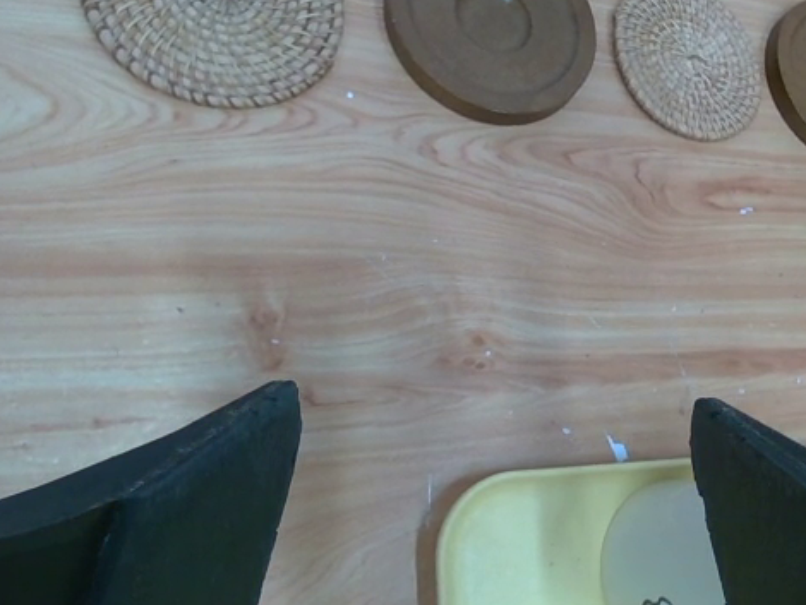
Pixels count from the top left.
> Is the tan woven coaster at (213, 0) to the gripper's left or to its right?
left
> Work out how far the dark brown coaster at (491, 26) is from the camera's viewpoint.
approximately 333 mm
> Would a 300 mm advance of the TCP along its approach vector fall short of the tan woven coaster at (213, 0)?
no
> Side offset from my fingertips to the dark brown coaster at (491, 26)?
left: 7 mm
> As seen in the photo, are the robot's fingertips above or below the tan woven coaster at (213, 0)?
below
